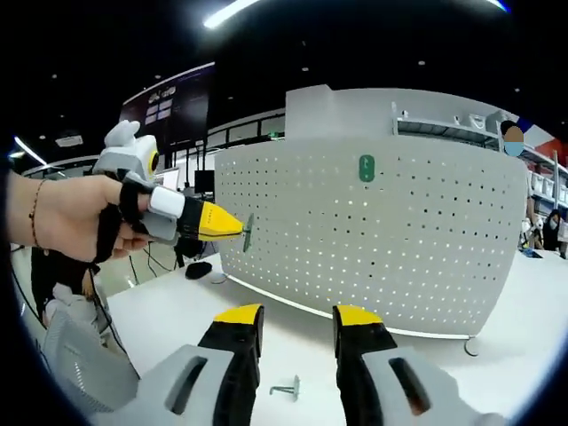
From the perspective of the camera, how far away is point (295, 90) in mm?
2727

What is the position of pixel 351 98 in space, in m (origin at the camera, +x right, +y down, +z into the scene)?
(0.879, -1.863, 2.390)

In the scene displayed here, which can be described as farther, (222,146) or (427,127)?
(222,146)

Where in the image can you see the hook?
(248,232)

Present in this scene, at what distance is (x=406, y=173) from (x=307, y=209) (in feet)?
0.62

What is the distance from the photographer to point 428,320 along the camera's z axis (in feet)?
0.84

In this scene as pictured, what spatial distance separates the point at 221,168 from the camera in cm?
46.2

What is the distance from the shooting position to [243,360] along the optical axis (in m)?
0.05

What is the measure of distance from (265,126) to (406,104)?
115.70 inches

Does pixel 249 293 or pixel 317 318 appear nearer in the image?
pixel 317 318

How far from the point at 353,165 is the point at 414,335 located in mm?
362

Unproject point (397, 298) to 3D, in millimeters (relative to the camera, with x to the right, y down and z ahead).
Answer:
(189, 149, 288)

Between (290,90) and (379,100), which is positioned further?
(290,90)

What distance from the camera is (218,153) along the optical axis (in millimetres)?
461

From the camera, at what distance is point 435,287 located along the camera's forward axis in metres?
0.25

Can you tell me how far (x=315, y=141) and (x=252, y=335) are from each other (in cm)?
31.8

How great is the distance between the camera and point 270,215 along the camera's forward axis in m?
0.40

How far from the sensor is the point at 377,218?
28.8 centimetres

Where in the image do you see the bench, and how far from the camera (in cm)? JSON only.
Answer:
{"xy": [160, 311], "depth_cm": 33.0}
